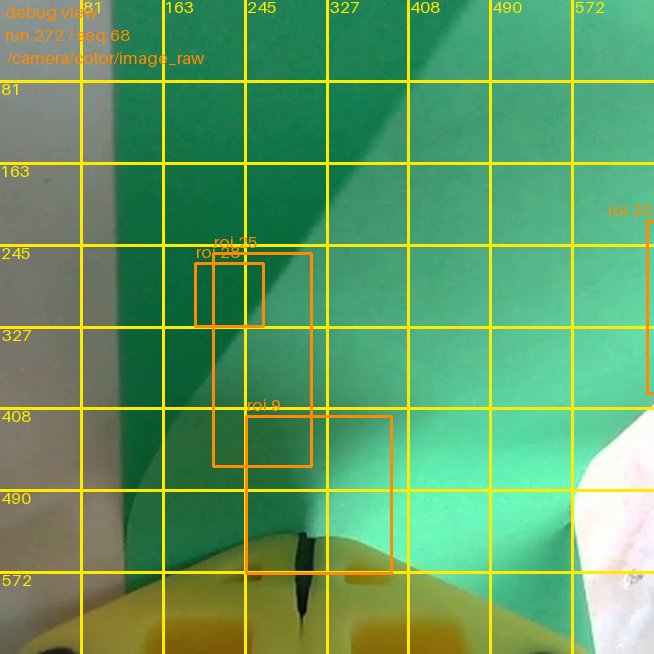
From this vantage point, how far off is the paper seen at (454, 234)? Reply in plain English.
Its depth is about 8.8 cm.
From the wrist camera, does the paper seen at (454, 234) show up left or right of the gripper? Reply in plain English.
Right for the paper seen at (454, 234).
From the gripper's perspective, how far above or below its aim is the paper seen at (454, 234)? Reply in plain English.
Jog 4.2 cm up.
